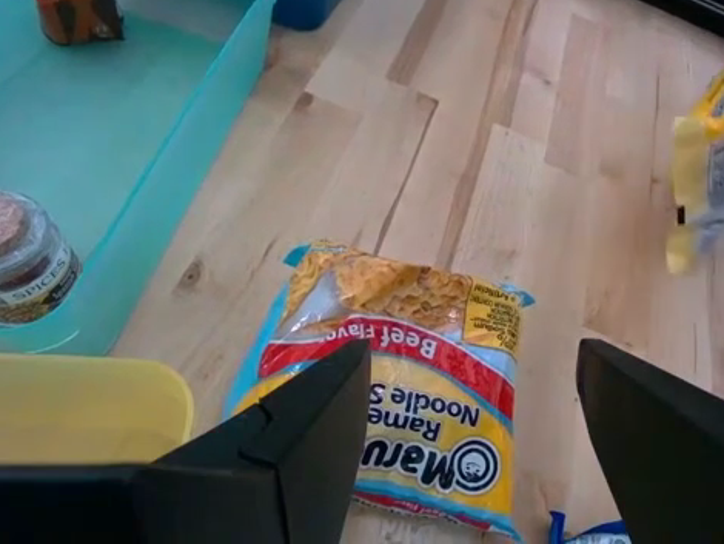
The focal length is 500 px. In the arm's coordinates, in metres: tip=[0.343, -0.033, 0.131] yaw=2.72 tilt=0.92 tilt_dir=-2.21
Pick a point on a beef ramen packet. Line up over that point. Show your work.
Beef ramen packet: pixel (390, 398)
Where the gripper would land: (387, 451)
Gap right in the image ≈ -0.001 m
Gap up in the image ≈ 0.019 m
Image right, in the arm's axes = (cos(yaw), sin(yaw)) = (cos(2.72), sin(2.72)) = (-0.912, 0.409)
Image up, in the arm's axes = (-sin(yaw), cos(yaw)) = (-0.409, -0.912)
Move = gap right × image right + gap up × image up = -0.001 × (-0.912, 0.409) + 0.019 × (-0.409, -0.912) = (-0.007, -0.018) m
Goal = tip + move = (0.343, -0.033) + (-0.007, -0.018) = (0.336, -0.051) m
Distance to move = √((-0.007)² + (-0.018)²) = 0.019 m
Already lined up (within 0.02 m)? 0.019 < 0.02, so yes
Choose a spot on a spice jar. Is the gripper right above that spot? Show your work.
Spice jar: pixel (5, 259)
Where the gripper would land: (387, 451)
Gap right in the image ≈ -0.149 m
Gap up in the image ≈ 0.058 m
Image right, in the arm's axes = (cos(yaw), sin(yaw)) = (cos(2.72), sin(2.72)) = (-0.912, 0.409)
Image up, in the arm's axes = (-sin(yaw), cos(yaw)) = (-0.409, -0.912)
Move = gap right × image right + gap up × image up = -0.149 × (-0.912, 0.409) + 0.058 × (-0.409, -0.912) = (0.112, -0.114) m
Goal = tip + move = (0.343, -0.033) + (0.112, -0.114) = (0.455, -0.147) m
Distance to move = √(0.112² + (-0.114)²) = 0.160 m
Lined up (within 0.02 m)? 0.160 ≥ 0.02, so no
